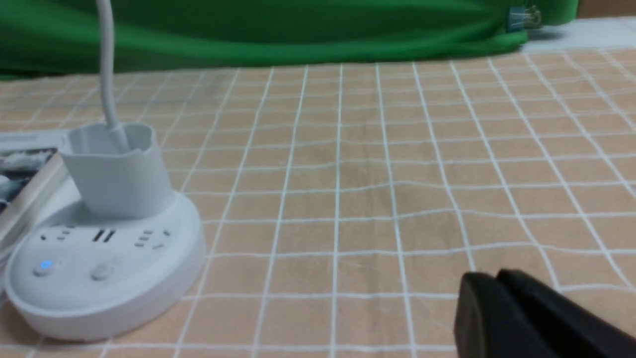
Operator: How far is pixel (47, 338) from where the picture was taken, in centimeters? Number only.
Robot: 27.0
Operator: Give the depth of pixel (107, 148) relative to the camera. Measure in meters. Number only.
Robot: 0.315
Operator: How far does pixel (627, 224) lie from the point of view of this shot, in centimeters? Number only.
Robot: 33.7
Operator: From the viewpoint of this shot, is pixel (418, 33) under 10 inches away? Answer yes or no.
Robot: No.
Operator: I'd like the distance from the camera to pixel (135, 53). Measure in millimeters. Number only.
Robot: 560
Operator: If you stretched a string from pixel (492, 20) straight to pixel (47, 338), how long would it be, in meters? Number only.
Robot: 0.558
